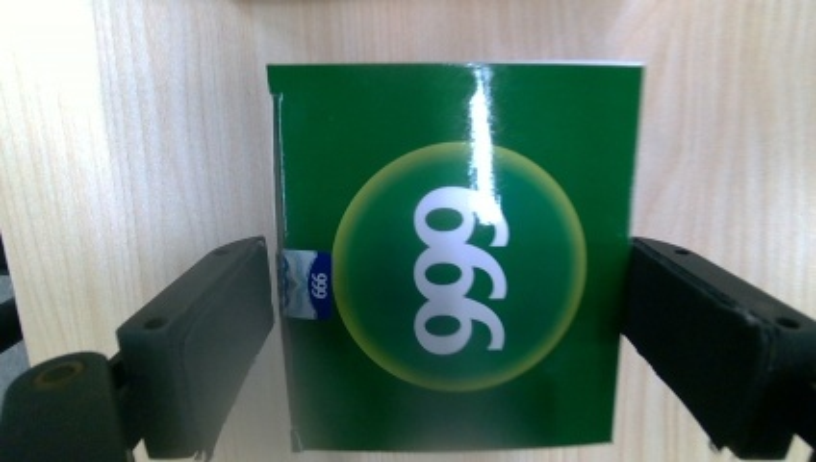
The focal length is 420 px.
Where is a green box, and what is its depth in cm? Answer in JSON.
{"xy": [457, 164], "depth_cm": 7.7}
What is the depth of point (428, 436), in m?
0.086
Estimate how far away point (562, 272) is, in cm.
8.3
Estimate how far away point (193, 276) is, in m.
0.078
